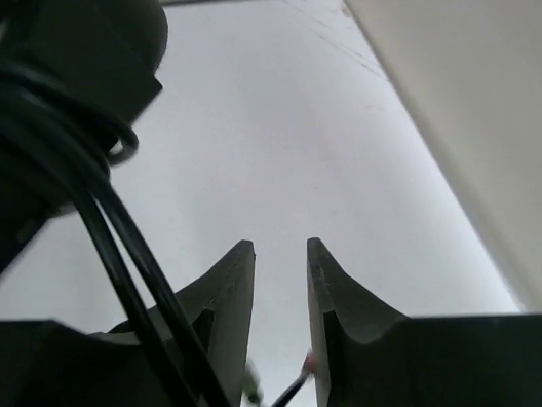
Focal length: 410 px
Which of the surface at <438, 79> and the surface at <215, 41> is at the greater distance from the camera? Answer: the surface at <215, 41>
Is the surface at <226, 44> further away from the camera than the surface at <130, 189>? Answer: yes
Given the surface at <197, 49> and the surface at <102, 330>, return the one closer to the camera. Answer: the surface at <102, 330>
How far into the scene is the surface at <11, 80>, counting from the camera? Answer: 6.8 cm
